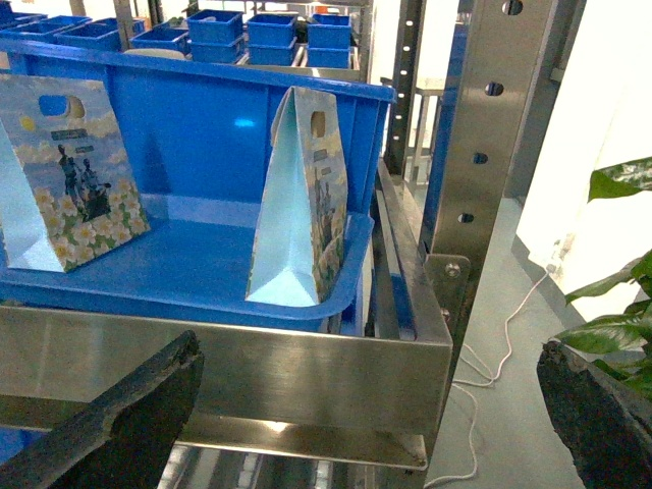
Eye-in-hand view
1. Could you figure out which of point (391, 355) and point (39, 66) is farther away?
Point (39, 66)
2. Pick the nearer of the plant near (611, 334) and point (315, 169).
Point (315, 169)
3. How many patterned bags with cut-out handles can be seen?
There are two patterned bags with cut-out handles.
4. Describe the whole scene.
A blue bin holding patterned bags sits on a metal frame, with smaller blue bins stacked behind it. Dark textured gripper fingers show at the bottom corners, and a leafy plant is at the right. A thin white cable runs along the grey floor.
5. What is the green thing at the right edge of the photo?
It is a plant with broad green leaves.
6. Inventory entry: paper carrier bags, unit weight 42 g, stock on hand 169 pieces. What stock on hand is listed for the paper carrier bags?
The stock on hand is 169 pieces.
